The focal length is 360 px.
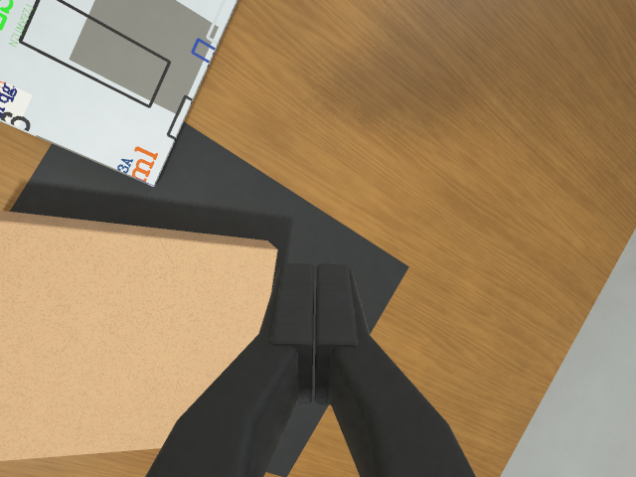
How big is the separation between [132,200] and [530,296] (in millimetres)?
364

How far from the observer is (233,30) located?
0.761 feet

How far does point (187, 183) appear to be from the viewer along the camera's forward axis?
237 millimetres

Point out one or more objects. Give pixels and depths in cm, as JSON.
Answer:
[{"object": "box", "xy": [116, 329], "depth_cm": 20.4}]

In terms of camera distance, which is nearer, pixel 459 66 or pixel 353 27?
pixel 353 27

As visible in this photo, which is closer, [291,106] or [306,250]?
[291,106]

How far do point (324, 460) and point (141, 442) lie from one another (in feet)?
0.523

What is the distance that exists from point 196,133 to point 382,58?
147mm

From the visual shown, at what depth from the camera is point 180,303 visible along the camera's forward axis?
21.3cm

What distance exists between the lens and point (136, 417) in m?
0.216

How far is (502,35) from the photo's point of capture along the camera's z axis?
0.977 feet

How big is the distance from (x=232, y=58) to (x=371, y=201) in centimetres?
14.1

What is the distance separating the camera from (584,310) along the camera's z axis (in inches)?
15.22

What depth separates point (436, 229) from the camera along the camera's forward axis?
1.010 feet

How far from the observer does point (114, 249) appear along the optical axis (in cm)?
19.7

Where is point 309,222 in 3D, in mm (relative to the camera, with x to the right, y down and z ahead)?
(-6, -12, 269)

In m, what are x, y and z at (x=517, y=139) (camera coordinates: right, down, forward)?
(0.178, -0.089, 0.320)

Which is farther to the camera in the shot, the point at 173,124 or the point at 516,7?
the point at 516,7
